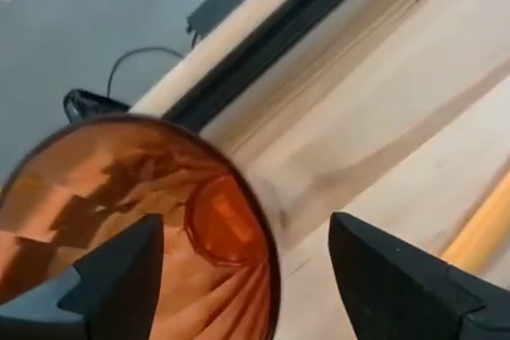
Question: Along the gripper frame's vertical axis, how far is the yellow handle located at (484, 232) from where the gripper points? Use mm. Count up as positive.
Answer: -55

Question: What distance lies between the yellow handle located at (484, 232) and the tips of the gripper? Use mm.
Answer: 176

